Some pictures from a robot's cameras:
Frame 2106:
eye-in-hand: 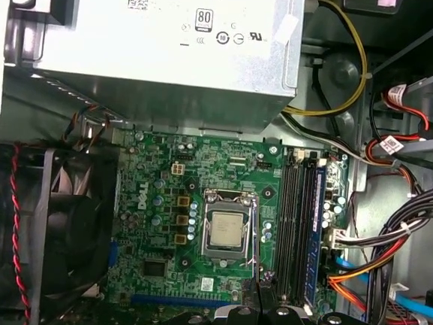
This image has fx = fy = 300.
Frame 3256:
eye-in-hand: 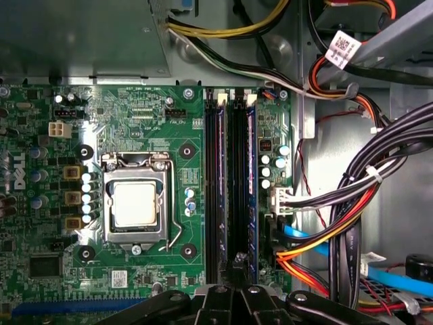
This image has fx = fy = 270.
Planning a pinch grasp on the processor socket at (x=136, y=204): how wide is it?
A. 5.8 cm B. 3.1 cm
B
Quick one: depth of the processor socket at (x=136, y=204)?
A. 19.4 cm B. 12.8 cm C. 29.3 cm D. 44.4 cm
A
